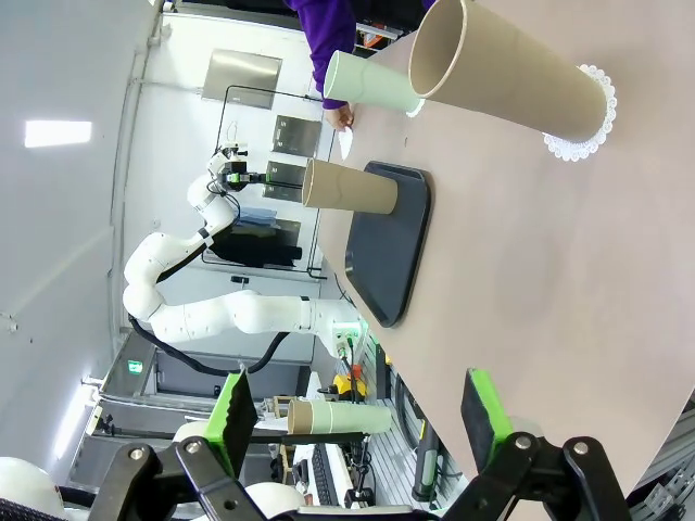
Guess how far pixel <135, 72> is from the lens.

Its depth is about 327.0 centimetres.

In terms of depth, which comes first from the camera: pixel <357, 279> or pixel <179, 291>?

I'd say pixel <357, 279>.

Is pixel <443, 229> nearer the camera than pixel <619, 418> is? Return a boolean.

false

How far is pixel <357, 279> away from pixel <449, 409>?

Roughly 42.8 centimetres in a straight line.

